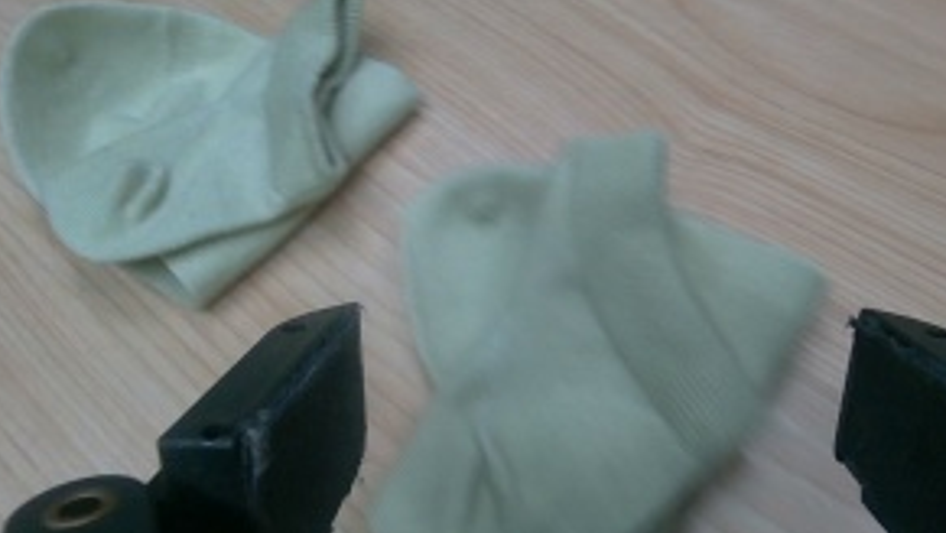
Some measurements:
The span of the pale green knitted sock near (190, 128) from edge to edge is 0.09 m.
